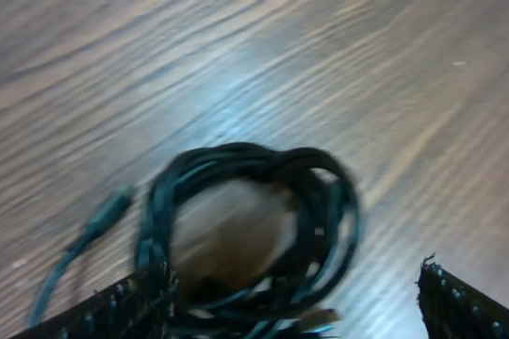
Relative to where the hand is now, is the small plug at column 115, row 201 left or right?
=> Left.
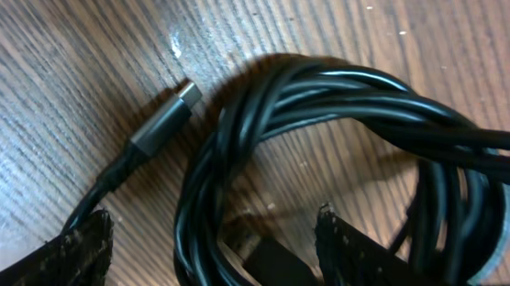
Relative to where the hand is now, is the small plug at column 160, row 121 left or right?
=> Left.
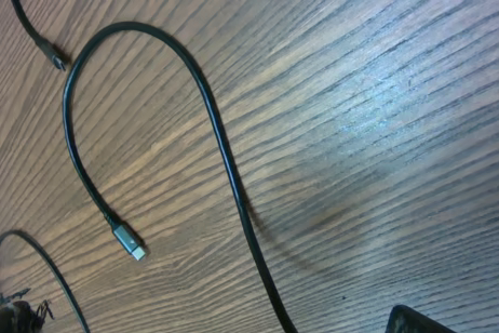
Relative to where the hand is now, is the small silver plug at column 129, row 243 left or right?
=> Left.
